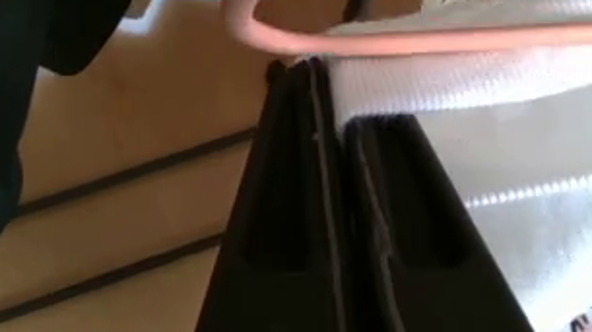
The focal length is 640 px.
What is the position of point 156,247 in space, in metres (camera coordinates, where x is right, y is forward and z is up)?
(-0.239, 1.092, -0.137)

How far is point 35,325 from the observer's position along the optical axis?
1049 mm

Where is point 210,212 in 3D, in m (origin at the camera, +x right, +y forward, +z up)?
(-0.150, 1.115, -0.079)

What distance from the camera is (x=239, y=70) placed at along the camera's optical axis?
1.19 meters

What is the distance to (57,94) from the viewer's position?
116.4 cm

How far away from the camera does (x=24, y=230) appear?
1.09 meters

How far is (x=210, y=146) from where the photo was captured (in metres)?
1.15

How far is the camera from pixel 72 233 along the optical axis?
1.09 m

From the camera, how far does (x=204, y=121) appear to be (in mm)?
1159

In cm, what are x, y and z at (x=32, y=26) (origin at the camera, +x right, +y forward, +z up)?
(-15.9, 36.8, 8.4)

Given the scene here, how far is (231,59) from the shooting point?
119.6 centimetres

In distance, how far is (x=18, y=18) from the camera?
332 millimetres
